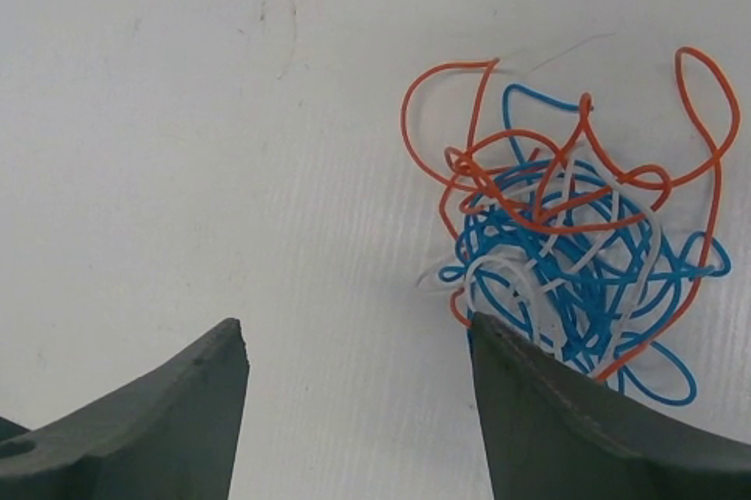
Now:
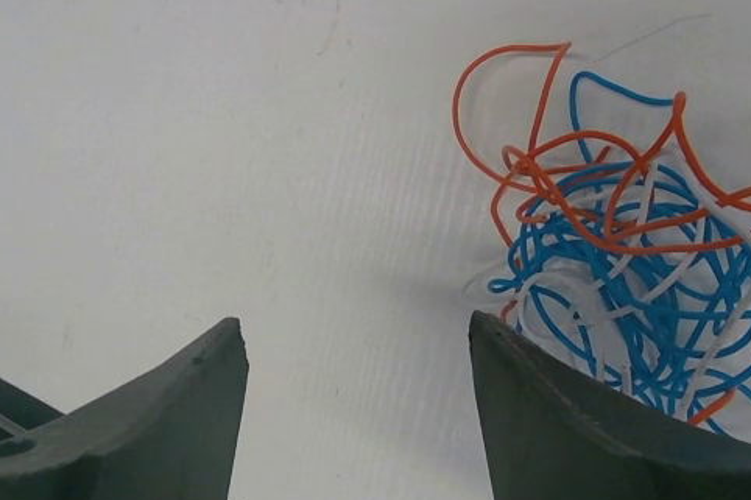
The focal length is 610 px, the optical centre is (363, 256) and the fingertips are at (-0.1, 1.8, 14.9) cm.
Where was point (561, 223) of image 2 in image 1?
[499, 214]
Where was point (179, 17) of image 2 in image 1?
[147, 48]
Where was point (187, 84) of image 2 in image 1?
[156, 109]
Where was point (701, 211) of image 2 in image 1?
[605, 188]
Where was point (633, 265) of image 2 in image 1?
[559, 244]
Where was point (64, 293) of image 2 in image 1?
[36, 314]
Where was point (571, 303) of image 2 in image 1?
[510, 282]
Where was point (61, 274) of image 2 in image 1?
[33, 296]
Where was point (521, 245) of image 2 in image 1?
[466, 237]
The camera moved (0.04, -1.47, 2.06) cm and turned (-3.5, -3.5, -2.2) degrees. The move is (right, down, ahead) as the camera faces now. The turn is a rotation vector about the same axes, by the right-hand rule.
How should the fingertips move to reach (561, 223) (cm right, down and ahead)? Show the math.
In image 1: (499, 214)
Lens distortion: small
Without the rotation = (499, 214) rotated by (3.5, 3.5, 2.2) degrees = (542, 181)
Shift in y = 181 − 223 = -42 px
Pixels from centre = 181 − 256 = -75 px
Depth = (focal length × move down − pixels from centre × move ahead) / shift = (610 × (-1.47) − (-75) × 2.06) / (-42) = (-896.7 − (-154.5)) / (-42) = -742.2 / (-42) = 17.7 cm
Right of the camera = (x − centre x) × depth / focal length = (561 − 363) × 17.7 / 610 = 5.7 cm
Down from the camera = (y − centre y) × depth / focal length = (223 − 256) × 17.7 / 610 = -1.0 cm
Offset = (right, down, depth) − fingertips = (5.7, -1.0, 17.7) − (-0.1, 1.8, 14.9) = (5.8, -2.8, 2.8) cm
Between the fingers? no
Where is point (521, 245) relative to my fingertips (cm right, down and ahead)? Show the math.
In image 1: (466, 237)
Lens distortion: small
Without the rotation = (466, 237) rotated by (3.5, 3.5, 2.2) degrees = (507, 204)
Shift in y = 204 − 245 = -41 px
Pixels from centre = 204 − 256 = -52 px
Depth = (focal length × move down − pixels from centre × move ahead) / shift = (610 × (-1.47) − (-52) × 2.06) / (-41) = (-896.7 − (-107.12)) / (-41) = -789.58 / (-41) = 19.3 cm
Right of the camera = (x − centre x) × depth / focal length = (521 − 363) × 19.3 / 610 = 5.0 cm
Down from the camera = (y − centre y) × depth / focal length = (245 − 256) × 19.3 / 610 = -0.3 cm
Offset = (right, down, depth) − fingertips = (5.0, -0.3, 19.3) − (-0.1, 1.8, 14.9) = (5.1, -2.1, 4.4) cm
Between the fingers? no
